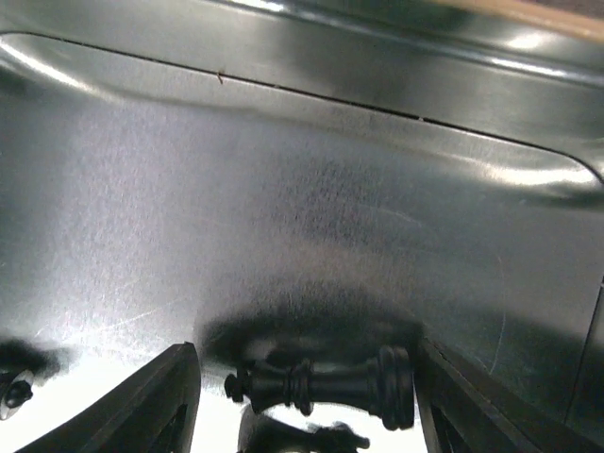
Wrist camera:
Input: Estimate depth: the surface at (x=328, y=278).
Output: 10.0 centimetres
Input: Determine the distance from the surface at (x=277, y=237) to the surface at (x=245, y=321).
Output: 2.5 centimetres
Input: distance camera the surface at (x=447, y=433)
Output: 8.0 centimetres
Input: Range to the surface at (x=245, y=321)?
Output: 10.1 centimetres
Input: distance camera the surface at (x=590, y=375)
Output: 9.9 centimetres
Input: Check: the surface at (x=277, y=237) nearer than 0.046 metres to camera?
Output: No
